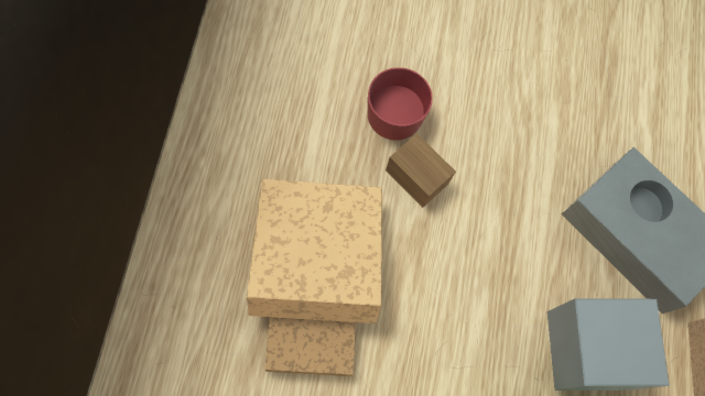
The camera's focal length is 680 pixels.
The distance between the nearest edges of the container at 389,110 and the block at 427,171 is 0.6 centimetres.
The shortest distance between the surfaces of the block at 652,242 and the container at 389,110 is 11.0 centimetres.
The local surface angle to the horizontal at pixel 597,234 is 90°.
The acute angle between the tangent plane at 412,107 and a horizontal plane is 0°.
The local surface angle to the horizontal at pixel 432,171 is 0°.
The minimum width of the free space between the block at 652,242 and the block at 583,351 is 2.0 centimetres.
